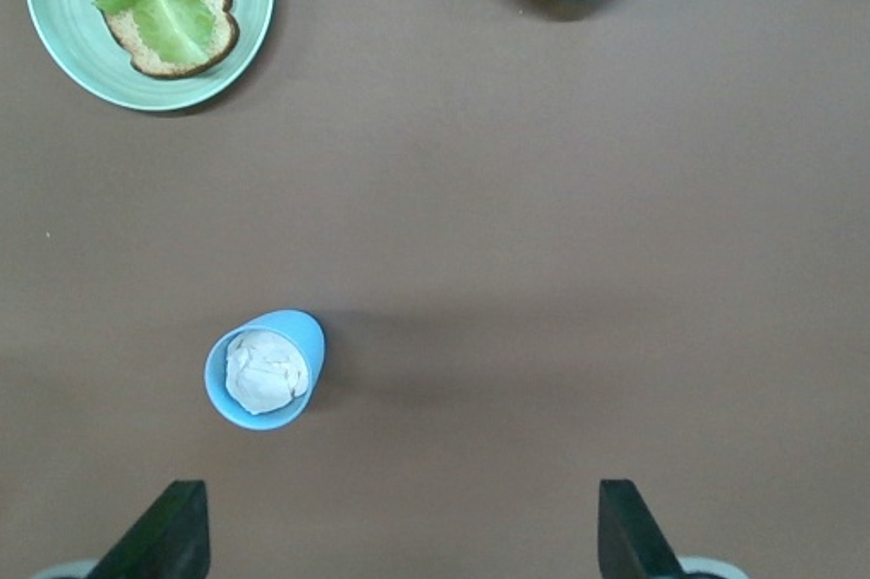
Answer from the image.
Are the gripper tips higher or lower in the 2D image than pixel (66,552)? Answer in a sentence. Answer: In the 2D image, the gripper tips appear higher than pixel (66,552).
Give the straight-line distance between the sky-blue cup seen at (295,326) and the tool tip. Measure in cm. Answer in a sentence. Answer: The sky-blue cup seen at (295,326) is located 37.0 centimeters from the end effector's fingertips.
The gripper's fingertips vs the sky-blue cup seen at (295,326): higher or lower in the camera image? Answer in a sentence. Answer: The gripper's fingertips are lower in the camera image.
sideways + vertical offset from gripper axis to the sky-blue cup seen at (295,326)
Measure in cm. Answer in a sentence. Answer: In the end effector's frame, pointing the fingers straight at the sky-blue cup seen at (295,326) calls for a shift of 10.9 centimeters left and 3.3 centimeters down.
